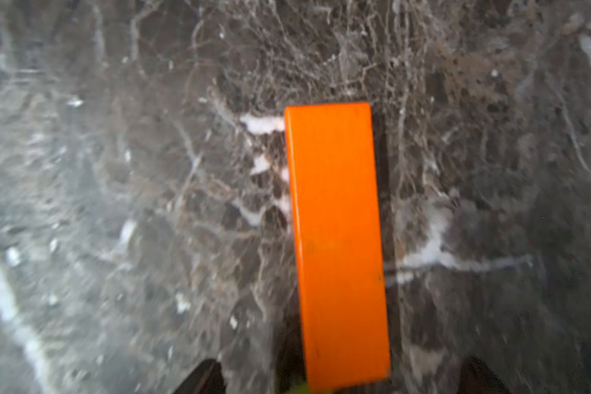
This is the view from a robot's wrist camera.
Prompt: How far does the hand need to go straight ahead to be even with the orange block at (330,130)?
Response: Estimated 4.5 cm.

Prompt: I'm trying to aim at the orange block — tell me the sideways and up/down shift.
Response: Move 0.2 cm left and 5.0 cm up to align with the orange block.

